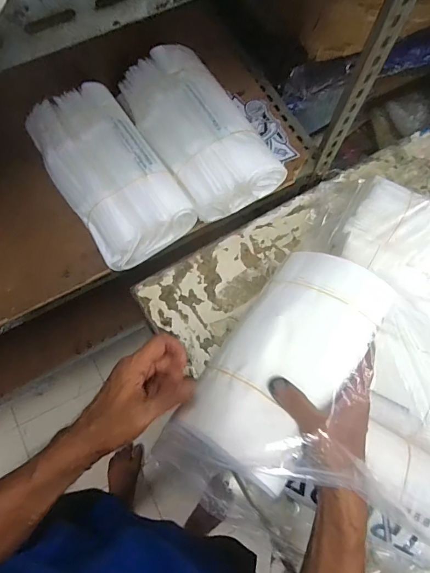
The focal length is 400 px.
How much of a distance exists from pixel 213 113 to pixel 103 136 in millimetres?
157

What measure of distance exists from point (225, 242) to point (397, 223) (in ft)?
0.848

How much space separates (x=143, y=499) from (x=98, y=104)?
3.638 feet

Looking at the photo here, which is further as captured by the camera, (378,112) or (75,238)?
(378,112)

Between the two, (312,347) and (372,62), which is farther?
(372,62)

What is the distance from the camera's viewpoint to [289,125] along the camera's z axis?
0.691 meters

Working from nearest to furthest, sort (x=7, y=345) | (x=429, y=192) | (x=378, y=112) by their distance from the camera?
(x=429, y=192) < (x=7, y=345) < (x=378, y=112)

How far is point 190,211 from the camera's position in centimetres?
55.2

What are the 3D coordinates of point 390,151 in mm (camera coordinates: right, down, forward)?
(318, -245, 720)

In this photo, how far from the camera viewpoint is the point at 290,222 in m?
0.672

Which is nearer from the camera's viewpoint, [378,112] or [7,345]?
[7,345]

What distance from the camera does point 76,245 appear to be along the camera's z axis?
599 mm

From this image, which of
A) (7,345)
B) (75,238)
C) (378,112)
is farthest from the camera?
(378,112)

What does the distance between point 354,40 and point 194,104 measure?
28.1 cm

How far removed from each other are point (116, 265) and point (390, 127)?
1009 millimetres

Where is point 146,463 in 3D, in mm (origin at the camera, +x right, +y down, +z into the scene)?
(-213, 553, 1243)

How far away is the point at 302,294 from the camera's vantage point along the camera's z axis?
44.5 centimetres

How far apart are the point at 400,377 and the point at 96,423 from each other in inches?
14.53

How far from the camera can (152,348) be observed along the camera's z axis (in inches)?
15.80

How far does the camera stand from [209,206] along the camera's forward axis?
0.556 metres

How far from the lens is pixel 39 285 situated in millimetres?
584

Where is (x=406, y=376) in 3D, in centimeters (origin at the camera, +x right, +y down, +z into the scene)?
(24.0, 11.3, 50.0)

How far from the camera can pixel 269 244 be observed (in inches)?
25.93
